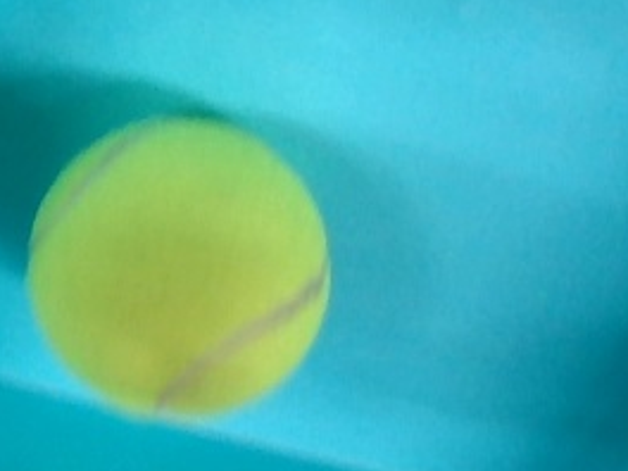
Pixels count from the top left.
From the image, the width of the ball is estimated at 6.5 cm.
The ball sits 19.1 cm from the camera.
